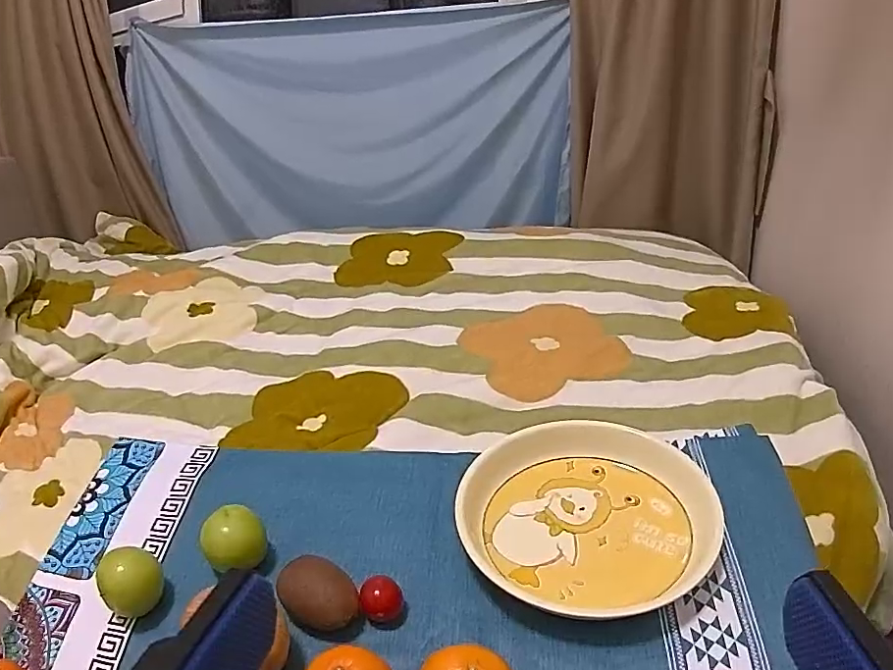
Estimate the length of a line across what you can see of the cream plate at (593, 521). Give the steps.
True size ≈ 19.9 cm
Edges: (455, 519), (722, 519)
Size in pixels = 722 - 455 = 267 px
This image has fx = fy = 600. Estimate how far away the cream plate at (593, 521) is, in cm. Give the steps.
Distance from the camera = focal length · true size / size in pixels = 600 · 19.9 / 267 = 44.7 cm
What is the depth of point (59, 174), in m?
1.303
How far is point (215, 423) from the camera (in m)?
0.858
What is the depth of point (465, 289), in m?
1.177
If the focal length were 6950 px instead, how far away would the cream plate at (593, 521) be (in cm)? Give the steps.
Distance from the camera = focal length · true size / size in pixels = 6950 · 19.9 / 267 = 518.0 cm
